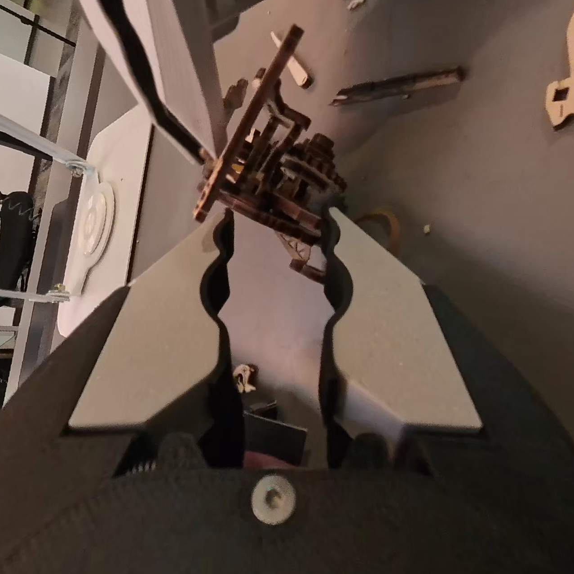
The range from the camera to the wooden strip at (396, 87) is 5.2 inches.
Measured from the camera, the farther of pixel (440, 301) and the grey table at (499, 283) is the grey table at (499, 283).
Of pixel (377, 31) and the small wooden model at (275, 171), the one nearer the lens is the small wooden model at (275, 171).
